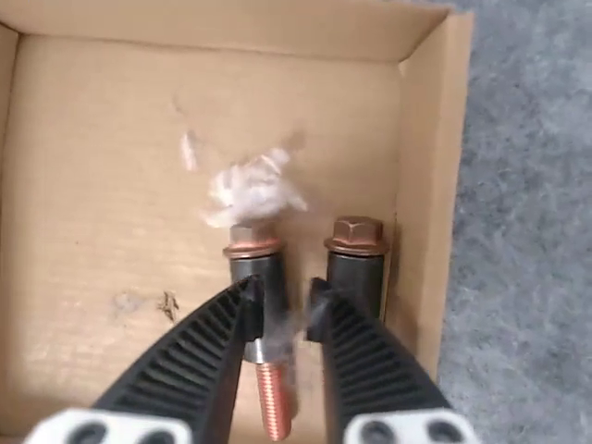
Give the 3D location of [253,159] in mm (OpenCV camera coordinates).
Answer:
(-18, -22, 146)

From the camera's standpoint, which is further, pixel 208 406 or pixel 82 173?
pixel 82 173

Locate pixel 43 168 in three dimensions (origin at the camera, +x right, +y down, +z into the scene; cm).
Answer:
(-9.7, -2.0, 15.5)

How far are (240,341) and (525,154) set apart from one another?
11.0 centimetres

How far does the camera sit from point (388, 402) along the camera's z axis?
83 mm

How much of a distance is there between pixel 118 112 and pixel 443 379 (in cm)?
14.9

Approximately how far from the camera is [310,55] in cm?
14.4

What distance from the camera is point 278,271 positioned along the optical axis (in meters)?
0.140

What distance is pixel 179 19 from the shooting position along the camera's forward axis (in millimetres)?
132

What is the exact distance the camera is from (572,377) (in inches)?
5.48

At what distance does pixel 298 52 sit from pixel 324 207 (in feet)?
0.177

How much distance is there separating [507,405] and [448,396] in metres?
0.020

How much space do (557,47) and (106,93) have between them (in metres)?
0.156

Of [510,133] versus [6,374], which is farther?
[6,374]

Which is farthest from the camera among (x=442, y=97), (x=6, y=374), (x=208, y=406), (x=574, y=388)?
(x=6, y=374)

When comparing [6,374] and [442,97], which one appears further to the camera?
[6,374]

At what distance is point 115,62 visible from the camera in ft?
0.495

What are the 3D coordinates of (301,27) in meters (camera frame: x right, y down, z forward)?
(-0.001, -0.059, 0.127)

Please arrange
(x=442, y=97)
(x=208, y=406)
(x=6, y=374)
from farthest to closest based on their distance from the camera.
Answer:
(x=6, y=374)
(x=442, y=97)
(x=208, y=406)

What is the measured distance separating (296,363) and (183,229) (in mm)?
63

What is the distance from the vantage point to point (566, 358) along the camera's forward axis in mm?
139

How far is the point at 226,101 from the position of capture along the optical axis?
14.7 cm

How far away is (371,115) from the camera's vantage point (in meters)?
0.143
